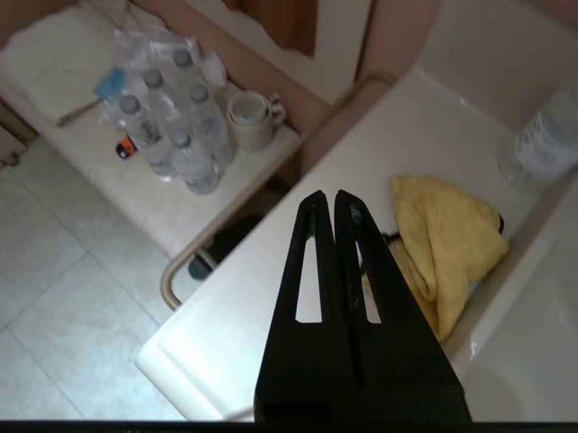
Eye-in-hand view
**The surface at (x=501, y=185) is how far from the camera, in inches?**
approximately 18.0in

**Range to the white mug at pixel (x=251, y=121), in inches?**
approximately 33.6in

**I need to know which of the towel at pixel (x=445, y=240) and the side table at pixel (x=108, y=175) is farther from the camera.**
the side table

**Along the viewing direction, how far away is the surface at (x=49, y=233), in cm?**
approximately 135.3cm

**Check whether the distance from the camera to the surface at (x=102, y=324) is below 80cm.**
no

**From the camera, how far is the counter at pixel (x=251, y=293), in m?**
approximately 0.401m

